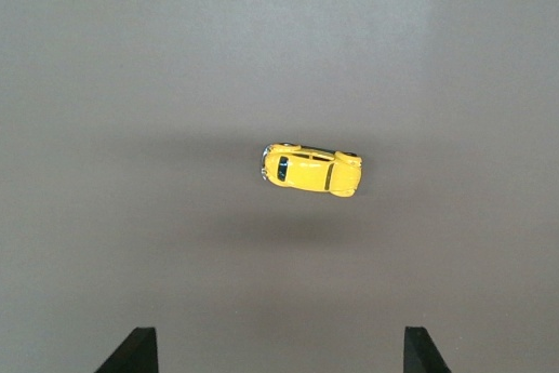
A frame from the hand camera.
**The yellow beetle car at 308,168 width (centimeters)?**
4.6 centimeters or so.

